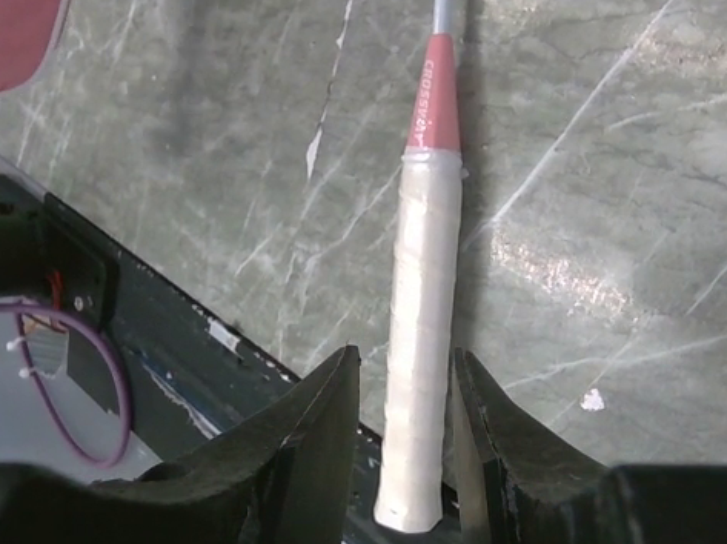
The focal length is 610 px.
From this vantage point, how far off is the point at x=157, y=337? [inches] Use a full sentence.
The point at x=157, y=337 sits 16.3 in from the camera.

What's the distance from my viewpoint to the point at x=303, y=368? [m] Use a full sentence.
Seen from the camera, the point at x=303, y=368 lies at a depth of 0.327 m.

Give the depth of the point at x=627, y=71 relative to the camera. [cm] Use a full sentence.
Relative to the camera, the point at x=627, y=71 sits at a depth of 20.5 cm.

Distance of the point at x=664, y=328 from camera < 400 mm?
yes

